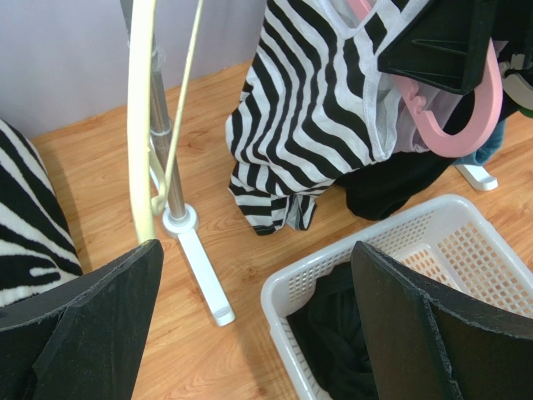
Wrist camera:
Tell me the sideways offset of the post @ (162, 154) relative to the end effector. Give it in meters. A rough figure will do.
Left 0.11 m
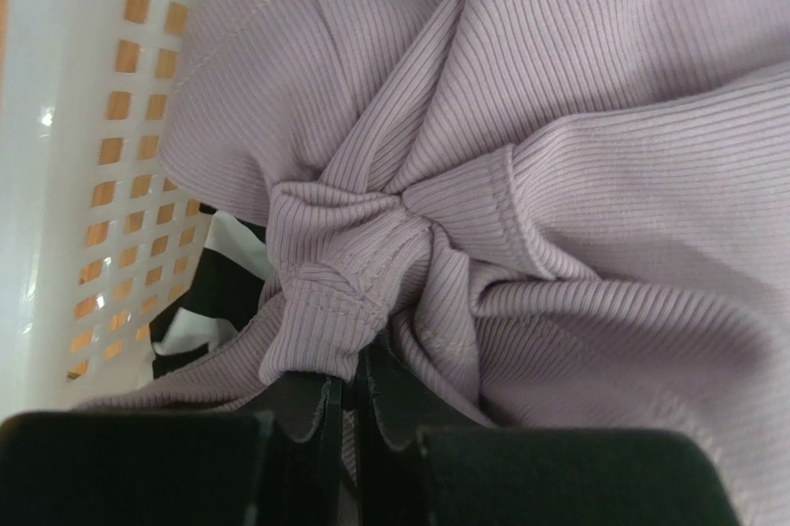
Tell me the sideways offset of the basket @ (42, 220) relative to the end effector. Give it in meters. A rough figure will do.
Left 0.07 m
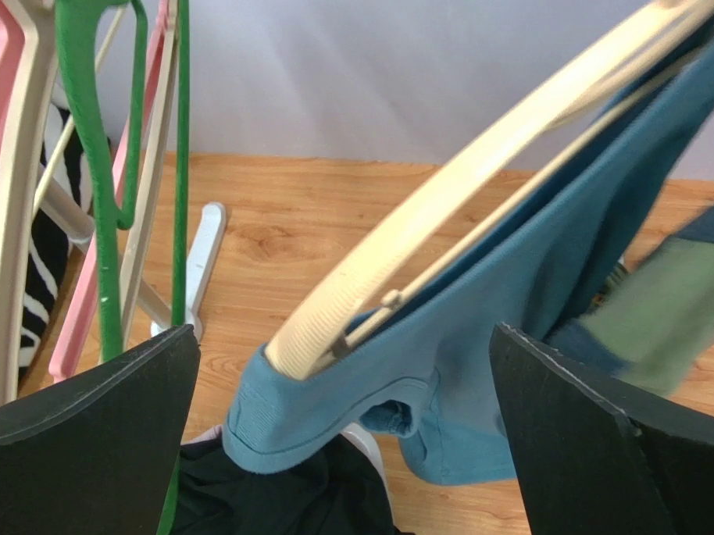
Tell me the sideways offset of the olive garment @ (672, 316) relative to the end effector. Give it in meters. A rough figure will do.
Right 0.12 m
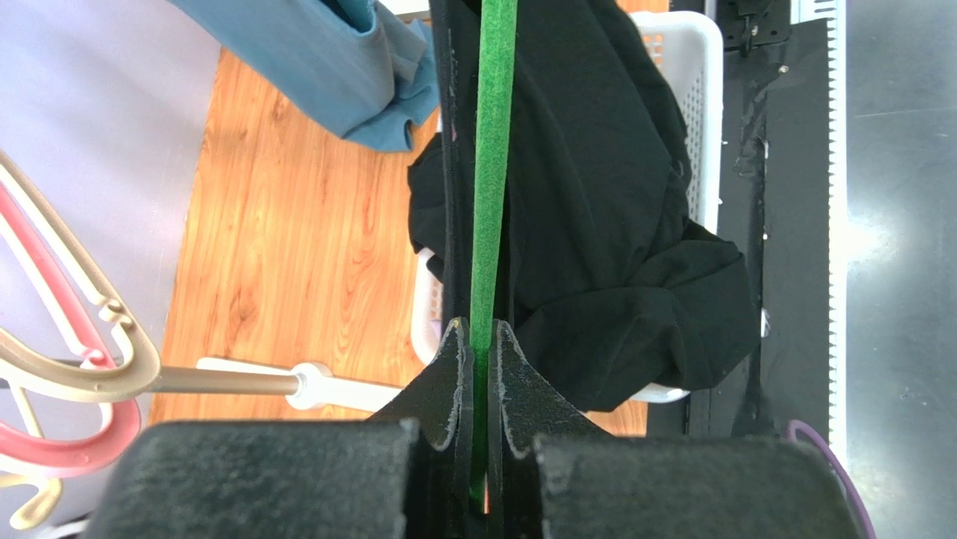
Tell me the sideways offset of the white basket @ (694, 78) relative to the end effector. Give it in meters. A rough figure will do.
Right 0.19 m
